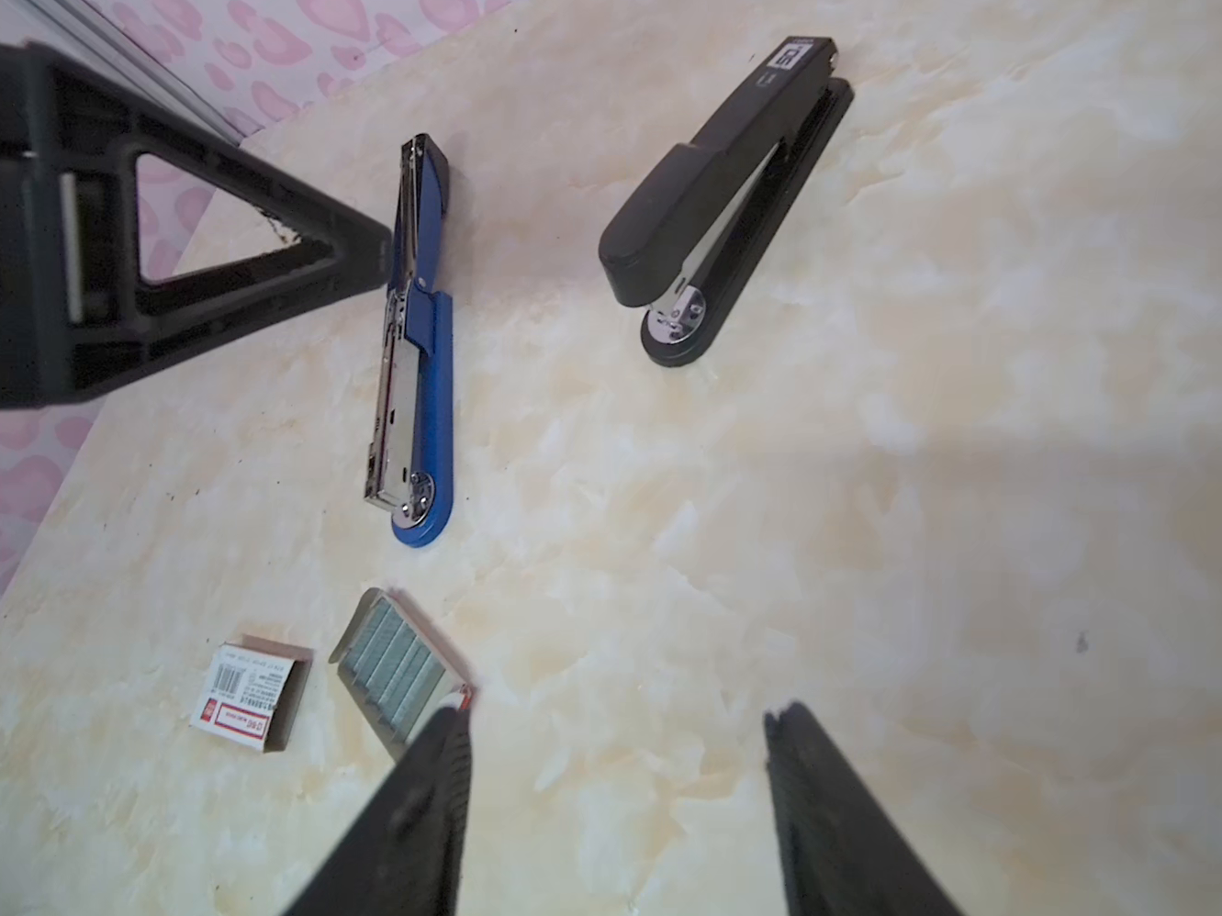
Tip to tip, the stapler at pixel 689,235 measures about 14 centimetres.
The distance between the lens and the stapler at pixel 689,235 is 25 centimetres.
